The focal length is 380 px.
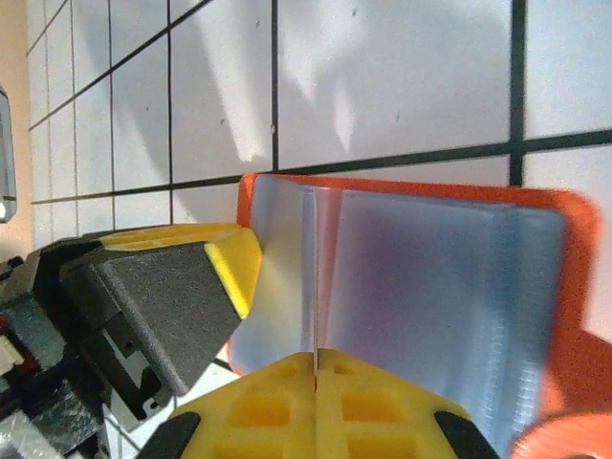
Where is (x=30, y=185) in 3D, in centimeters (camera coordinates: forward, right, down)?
(52.5, -38.7, -6.8)

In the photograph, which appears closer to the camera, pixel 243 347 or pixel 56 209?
pixel 243 347

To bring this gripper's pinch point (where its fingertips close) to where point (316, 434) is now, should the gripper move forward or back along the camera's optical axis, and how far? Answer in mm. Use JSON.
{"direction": "back", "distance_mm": 36}

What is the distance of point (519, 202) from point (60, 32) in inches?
19.01

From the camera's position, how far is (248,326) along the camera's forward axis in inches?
7.30

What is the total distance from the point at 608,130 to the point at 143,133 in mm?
262

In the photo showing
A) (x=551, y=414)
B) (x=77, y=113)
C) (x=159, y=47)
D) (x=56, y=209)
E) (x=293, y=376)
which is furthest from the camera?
(x=56, y=209)

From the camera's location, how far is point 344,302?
5.52 inches

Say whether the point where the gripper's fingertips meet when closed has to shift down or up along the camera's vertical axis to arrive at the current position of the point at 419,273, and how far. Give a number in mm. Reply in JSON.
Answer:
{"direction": "up", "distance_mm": 22}

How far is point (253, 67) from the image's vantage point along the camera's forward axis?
181 millimetres

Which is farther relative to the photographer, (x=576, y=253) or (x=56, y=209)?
(x=56, y=209)

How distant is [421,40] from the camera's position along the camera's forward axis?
12.2cm

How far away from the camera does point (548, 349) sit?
0.10 metres

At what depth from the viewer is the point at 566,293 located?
0.313 feet

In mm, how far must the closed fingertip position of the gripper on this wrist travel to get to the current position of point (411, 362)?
44

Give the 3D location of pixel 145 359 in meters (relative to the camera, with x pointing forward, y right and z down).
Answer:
(0.136, -0.058, 0.046)

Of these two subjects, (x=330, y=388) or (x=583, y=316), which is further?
(x=583, y=316)

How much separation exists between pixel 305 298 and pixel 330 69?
0.303 ft

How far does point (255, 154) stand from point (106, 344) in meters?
0.10

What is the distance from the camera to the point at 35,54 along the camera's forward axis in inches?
18.64

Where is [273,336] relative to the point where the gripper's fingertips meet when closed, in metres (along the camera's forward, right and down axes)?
(0.078, -0.016, 0.012)

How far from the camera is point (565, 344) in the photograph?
0.10 m

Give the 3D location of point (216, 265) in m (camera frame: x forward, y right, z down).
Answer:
(0.140, -0.033, 0.012)

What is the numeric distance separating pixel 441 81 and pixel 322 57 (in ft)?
0.18

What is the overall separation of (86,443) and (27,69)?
583 millimetres

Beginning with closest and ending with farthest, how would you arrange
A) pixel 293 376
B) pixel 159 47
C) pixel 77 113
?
pixel 293 376
pixel 159 47
pixel 77 113

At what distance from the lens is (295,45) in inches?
6.35
